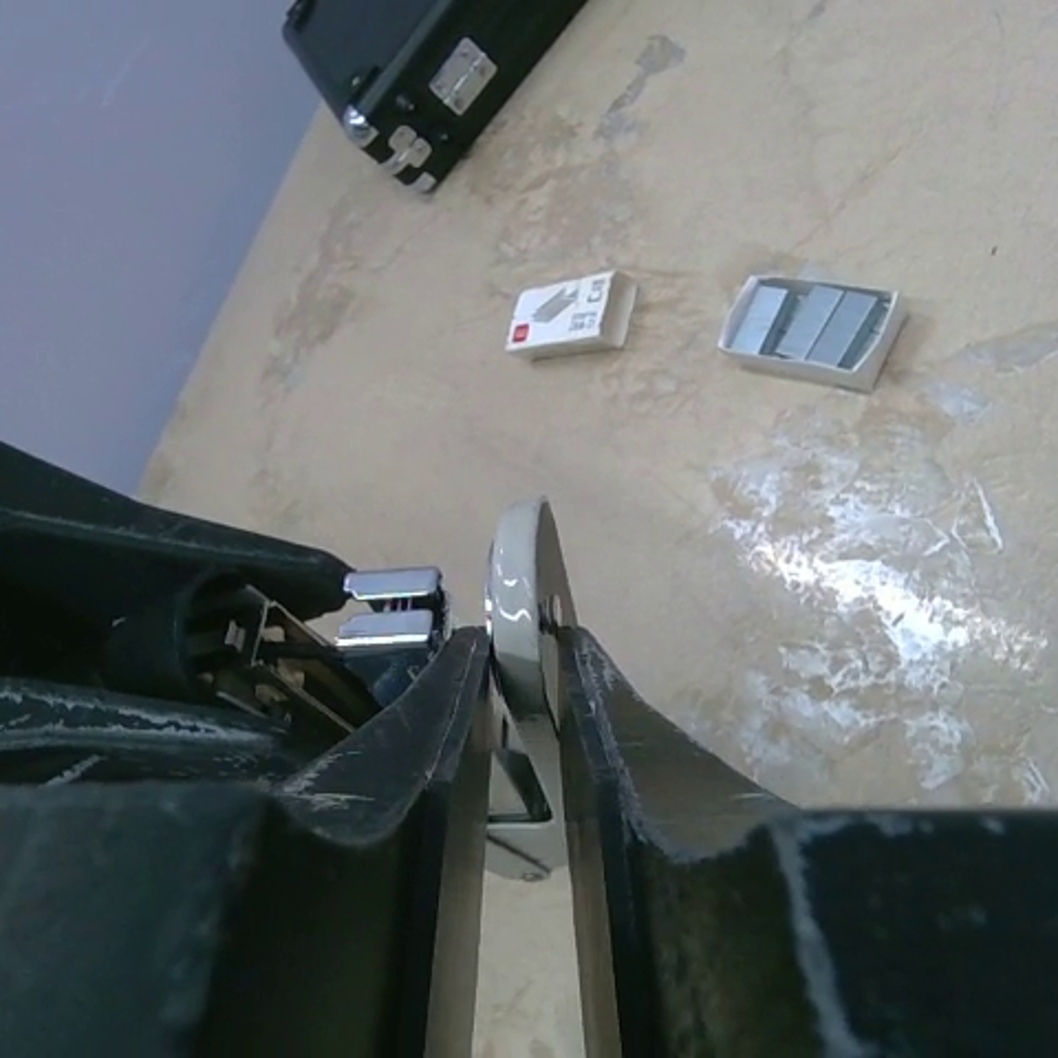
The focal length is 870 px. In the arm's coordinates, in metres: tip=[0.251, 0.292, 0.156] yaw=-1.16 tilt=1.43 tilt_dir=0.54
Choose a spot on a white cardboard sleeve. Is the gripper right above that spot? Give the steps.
White cardboard sleeve: pixel (567, 318)
Going straight down, the gripper lands at: (860, 785)
Offset right in the image ~ -0.075 m
Offset up in the image ~ 0.198 m
Image right, in the arm's axes = (cos(yaw), sin(yaw)) = (cos(-1.16), sin(-1.16)) = (0.399, -0.917)
Image up, in the arm's axes = (-sin(yaw), cos(yaw)) = (0.917, 0.399)
Move = offset right * image right + offset up * image up = -0.075 * (0.399, -0.917) + 0.198 * (0.917, 0.399) = (0.152, 0.148) m
Goal = tip + move = (0.251, 0.292) + (0.152, 0.148) = (0.403, 0.440) m
Distance to move = sqrt(0.152**2 + 0.148**2) = 0.212 m
Lined up (within 0.02 m)? 0.212 >= 0.02, so no
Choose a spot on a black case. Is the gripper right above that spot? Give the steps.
Black case: pixel (415, 76)
Going straight down, the gripper lands at: (860, 785)
Offset right in the image ~ -0.134 m
Offset up in the image ~ 0.373 m
Image right, in the arm's axes = (cos(yaw), sin(yaw)) = (cos(-1.16), sin(-1.16)) = (0.399, -0.917)
Image up, in the arm's axes = (-sin(yaw), cos(yaw)) = (0.917, 0.399)
Move = offset right * image right + offset up * image up = -0.134 * (0.399, -0.917) + 0.373 * (0.917, 0.399) = (0.289, 0.272) m
Goal = tip + move = (0.251, 0.292) + (0.289, 0.272) = (0.540, 0.564) m
Distance to move = sqrt(0.289**2 + 0.272**2) = 0.397 m
Lined up (within 0.02 m)? 0.397 >= 0.02, so no
